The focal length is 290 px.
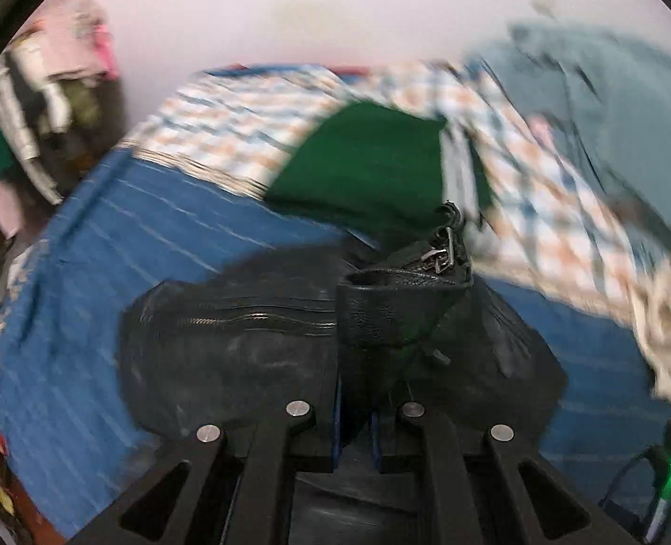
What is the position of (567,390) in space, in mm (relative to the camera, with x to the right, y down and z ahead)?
(309, 160, 270)

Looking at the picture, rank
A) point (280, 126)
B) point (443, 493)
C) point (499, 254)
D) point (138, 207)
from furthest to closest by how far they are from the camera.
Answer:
1. point (280, 126)
2. point (138, 207)
3. point (499, 254)
4. point (443, 493)

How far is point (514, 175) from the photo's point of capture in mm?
491

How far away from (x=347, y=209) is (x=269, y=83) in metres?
0.75

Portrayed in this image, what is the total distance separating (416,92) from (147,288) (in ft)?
2.52

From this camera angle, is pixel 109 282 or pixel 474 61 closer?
pixel 109 282

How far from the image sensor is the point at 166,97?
112.6 cm

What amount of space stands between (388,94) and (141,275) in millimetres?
744

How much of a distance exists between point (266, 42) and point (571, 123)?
3.553 feet

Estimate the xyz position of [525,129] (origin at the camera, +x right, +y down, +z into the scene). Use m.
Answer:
(0.461, -0.355, 0.535)

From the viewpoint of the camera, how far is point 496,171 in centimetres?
49.9

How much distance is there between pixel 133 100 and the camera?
1.15 m

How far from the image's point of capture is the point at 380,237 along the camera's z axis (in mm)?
405

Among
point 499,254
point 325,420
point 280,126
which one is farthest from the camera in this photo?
point 280,126

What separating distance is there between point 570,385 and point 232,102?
107.9 cm

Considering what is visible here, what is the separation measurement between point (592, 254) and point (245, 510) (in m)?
0.62

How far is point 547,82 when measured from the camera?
0.46 meters

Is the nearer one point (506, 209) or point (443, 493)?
point (443, 493)

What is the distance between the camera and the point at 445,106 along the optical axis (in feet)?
1.95

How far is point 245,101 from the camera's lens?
761 millimetres

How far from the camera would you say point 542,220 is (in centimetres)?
43.6

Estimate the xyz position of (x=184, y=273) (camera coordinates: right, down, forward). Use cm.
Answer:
(-24.1, 0.2, 41.7)

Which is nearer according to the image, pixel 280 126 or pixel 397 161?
pixel 397 161
